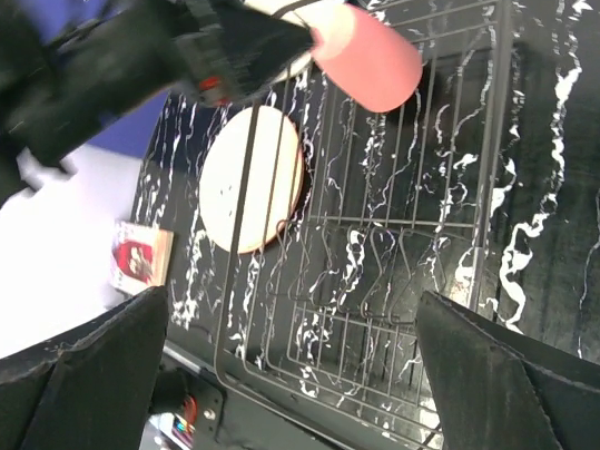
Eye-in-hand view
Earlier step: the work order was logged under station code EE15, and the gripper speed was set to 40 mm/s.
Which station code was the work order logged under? The work order was logged under station code EE15.
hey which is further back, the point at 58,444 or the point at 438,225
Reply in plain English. Between the point at 58,444 and the point at 438,225, the greater distance from the camera belongs to the point at 438,225.
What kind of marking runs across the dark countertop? The dark countertop has irregular white veins, like marble.
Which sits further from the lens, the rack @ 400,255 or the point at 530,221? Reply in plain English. As for the point at 530,221 and the rack @ 400,255, the farther away is the rack @ 400,255.
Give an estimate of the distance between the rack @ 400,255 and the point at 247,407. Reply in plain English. Straight-line distance, the rack @ 400,255 to the point at 247,407: 291 millimetres.
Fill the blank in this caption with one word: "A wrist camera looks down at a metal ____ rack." wire
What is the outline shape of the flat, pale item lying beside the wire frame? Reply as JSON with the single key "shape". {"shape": "round"}
